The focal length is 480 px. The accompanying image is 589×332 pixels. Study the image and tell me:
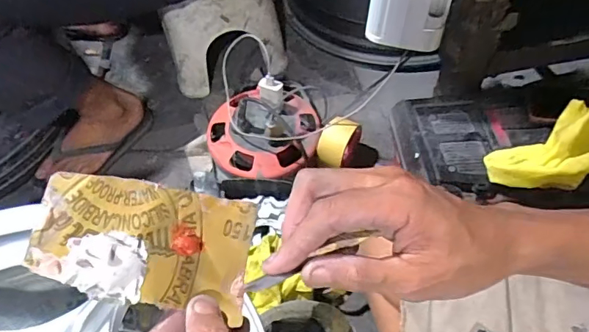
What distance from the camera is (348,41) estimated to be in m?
1.034

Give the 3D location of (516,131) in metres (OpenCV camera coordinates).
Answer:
(0.319, -0.049, 0.692)

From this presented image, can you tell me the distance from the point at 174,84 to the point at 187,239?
0.827 metres

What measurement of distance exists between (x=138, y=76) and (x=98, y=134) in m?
0.209

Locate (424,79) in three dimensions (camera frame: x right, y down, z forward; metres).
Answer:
(0.279, -0.185, 1.029)

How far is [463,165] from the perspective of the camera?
65.0cm

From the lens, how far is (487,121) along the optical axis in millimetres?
701

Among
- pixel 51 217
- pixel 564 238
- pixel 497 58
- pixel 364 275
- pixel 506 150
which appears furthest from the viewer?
pixel 497 58

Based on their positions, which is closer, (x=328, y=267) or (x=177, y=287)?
(x=177, y=287)

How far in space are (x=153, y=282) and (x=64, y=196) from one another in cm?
6.3

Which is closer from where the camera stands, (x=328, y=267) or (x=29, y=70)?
(x=328, y=267)

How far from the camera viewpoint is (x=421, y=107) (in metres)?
0.721

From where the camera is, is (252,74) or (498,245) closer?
(498,245)

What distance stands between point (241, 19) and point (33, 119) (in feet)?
1.325

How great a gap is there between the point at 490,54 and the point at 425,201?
0.539 metres

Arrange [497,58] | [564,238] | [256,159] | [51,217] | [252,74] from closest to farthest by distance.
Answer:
[51,217] → [564,238] → [497,58] → [256,159] → [252,74]

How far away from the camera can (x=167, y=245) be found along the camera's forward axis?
259 millimetres

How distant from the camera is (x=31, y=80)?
0.714m

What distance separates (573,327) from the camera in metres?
0.428

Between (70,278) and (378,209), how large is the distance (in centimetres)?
16.2

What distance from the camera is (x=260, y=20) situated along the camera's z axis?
930 millimetres

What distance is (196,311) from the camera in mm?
246

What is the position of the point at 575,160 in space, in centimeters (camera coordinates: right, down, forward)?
(35.8, -0.7, 61.4)
